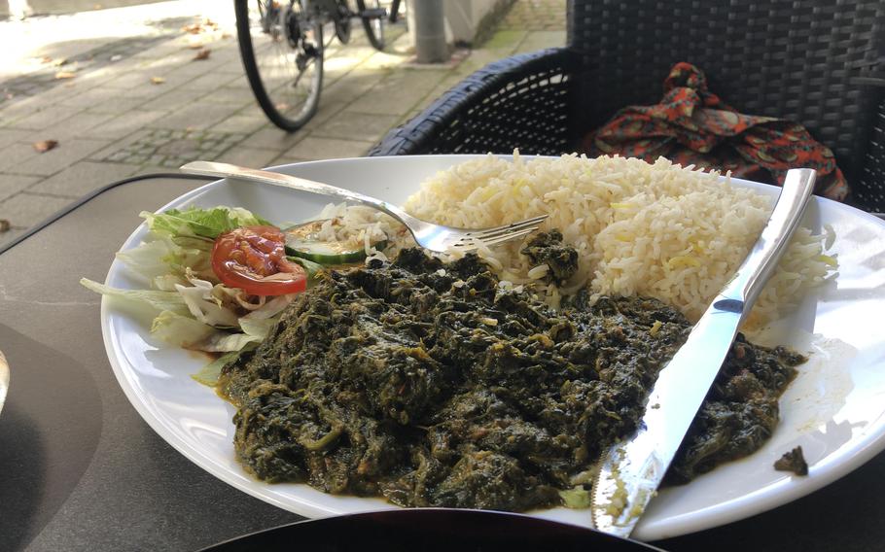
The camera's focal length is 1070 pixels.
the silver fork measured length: 7.5 inches
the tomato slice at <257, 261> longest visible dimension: 2.0 inches
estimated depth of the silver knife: 16.7 inches
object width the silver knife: 0.7 inches
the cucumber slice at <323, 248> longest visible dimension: 2.0 inches
